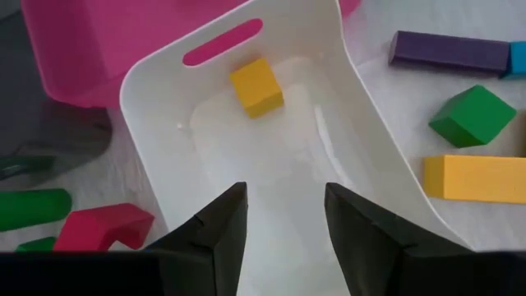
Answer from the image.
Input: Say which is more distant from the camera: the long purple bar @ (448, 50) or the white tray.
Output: long purple bar
